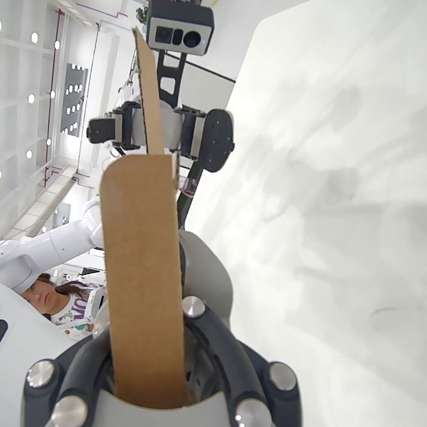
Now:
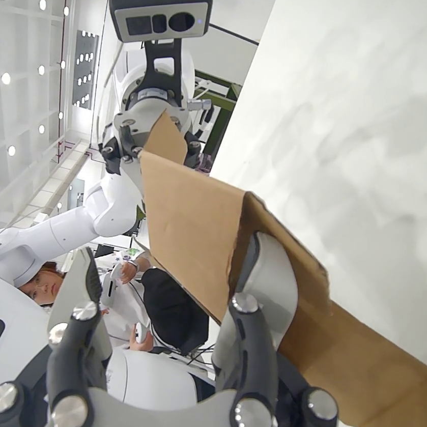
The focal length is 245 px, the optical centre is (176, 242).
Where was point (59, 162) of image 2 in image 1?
[45, 186]
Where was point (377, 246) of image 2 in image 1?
[329, 235]
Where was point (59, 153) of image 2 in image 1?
[45, 178]
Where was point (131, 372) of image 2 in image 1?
hidden
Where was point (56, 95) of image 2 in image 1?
[45, 123]
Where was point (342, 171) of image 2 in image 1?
[301, 182]
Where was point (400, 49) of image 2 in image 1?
[340, 89]
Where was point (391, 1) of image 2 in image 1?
[334, 52]
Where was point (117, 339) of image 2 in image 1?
hidden
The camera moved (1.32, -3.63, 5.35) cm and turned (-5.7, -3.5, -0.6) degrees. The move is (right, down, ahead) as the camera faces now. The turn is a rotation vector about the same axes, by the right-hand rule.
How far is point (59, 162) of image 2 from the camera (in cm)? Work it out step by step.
Same point in image 1: (45, 186)
Lens distortion: small
With the camera's turn undone = (45, 186) rotated by (5.7, 3.5, 0.6) degrees = (61, 160)
Parallax in x = 61 - 59 = 2 px, too small to triangulate
Depth by eye ≈ 637.9 cm
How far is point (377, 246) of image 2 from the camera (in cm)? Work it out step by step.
Same point in image 1: (329, 235)
Lens distortion: too large to triangulate
Depth by eye ≈ 20.9 cm
